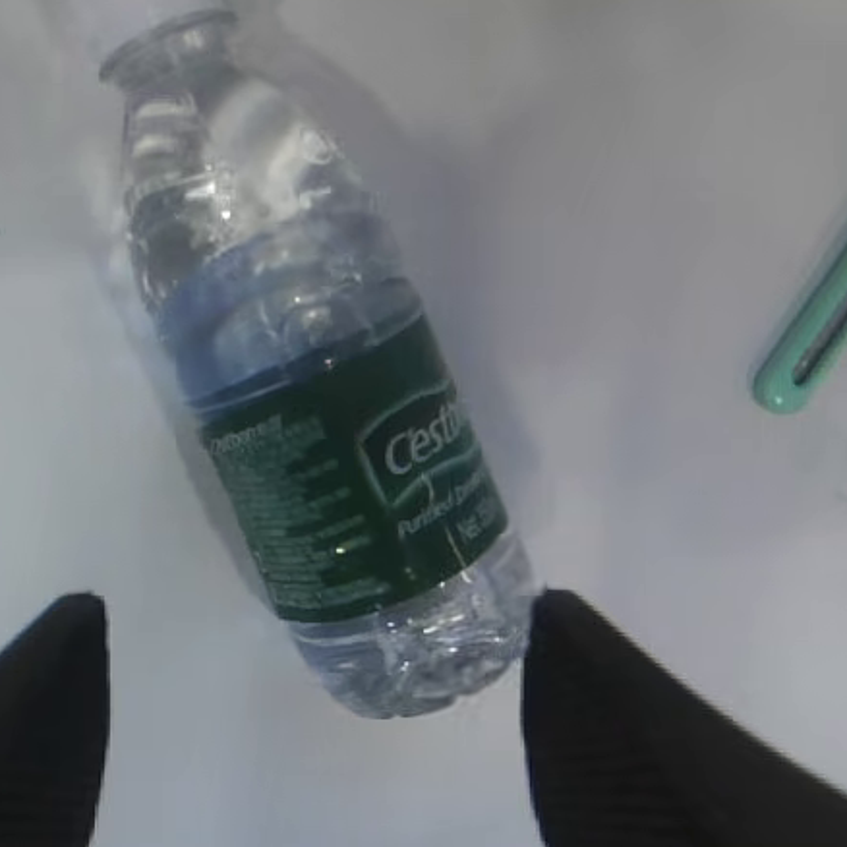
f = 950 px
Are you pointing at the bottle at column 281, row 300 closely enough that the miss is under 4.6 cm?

yes

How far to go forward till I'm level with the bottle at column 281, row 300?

~0.095 m

